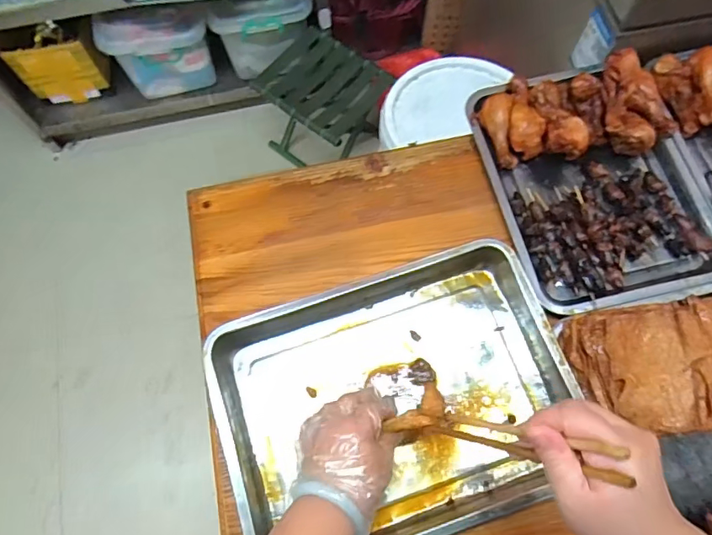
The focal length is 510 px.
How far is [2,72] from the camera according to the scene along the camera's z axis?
4.455 feet

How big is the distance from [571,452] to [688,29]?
2.160 ft

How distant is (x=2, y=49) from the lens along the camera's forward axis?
51.17 inches

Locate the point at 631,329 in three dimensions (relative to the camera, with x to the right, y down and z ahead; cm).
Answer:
(29.7, 6.6, 54.3)

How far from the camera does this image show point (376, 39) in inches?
58.46

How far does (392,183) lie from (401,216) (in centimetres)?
5.2

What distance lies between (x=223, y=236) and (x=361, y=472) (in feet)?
1.215

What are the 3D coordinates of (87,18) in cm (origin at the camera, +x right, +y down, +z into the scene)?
(-66.7, -61.8, 127.4)

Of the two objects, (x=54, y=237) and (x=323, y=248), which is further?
(x=54, y=237)

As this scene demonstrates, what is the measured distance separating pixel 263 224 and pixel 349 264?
0.131 metres

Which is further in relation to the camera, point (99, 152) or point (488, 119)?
point (99, 152)

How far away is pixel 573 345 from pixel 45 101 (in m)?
1.574

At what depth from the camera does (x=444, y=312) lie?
24.89 inches

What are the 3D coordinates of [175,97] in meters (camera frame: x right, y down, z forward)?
(-0.541, -0.509, 1.532)

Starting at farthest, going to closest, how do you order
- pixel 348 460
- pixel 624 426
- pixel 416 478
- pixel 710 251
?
1. pixel 710 251
2. pixel 416 478
3. pixel 348 460
4. pixel 624 426

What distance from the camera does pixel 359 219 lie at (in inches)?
27.22

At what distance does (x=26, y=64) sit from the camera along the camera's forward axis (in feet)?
4.515

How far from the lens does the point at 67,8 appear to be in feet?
3.917

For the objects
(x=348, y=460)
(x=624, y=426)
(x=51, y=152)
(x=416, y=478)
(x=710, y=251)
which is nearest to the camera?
(x=624, y=426)

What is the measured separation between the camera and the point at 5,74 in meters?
1.366

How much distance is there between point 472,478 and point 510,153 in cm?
42.6

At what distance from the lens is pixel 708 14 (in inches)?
27.27

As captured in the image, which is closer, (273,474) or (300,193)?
(273,474)
